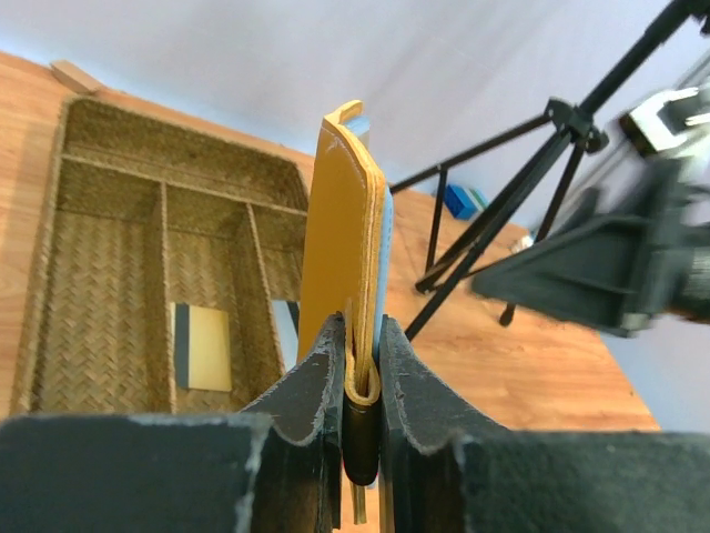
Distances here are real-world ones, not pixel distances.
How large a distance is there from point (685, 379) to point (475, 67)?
0.614 meters

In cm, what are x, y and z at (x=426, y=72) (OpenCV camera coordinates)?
(10.9, -29.4, 72.7)

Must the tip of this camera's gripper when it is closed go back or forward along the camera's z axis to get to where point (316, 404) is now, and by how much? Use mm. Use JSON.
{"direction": "back", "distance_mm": 68}

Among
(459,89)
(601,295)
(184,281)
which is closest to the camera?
(601,295)

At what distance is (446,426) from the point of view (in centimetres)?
7.1

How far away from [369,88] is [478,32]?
0.585 feet

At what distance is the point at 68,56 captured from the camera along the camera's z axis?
58.2cm

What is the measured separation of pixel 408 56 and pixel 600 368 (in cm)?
58.9

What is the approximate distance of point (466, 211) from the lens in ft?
2.894

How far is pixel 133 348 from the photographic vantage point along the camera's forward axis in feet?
1.265

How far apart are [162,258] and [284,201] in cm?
23.3

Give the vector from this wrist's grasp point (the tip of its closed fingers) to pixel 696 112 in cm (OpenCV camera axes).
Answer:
(20.5, -11.3, 13.5)

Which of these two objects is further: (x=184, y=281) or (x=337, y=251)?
(x=184, y=281)

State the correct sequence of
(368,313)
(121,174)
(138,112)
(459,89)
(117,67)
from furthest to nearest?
(459,89), (117,67), (138,112), (121,174), (368,313)

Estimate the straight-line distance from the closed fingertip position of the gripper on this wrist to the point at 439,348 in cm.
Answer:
46.6

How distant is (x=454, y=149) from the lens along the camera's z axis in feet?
2.801

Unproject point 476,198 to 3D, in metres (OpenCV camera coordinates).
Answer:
(0.235, -0.131, 0.920)

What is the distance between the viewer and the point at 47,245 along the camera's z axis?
34.2 centimetres

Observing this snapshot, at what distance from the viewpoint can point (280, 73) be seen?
0.670 m

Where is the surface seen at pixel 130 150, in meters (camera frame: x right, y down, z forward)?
(-0.242, -0.125, 0.522)

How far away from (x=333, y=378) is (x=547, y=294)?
7.81 inches

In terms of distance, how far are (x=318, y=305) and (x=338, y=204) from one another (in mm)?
43

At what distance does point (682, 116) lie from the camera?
283 millimetres

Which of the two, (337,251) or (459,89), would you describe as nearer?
(337,251)

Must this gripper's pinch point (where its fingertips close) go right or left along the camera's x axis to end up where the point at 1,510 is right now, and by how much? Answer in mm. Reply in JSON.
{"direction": "left", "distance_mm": 26}

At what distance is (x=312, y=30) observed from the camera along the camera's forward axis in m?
0.636
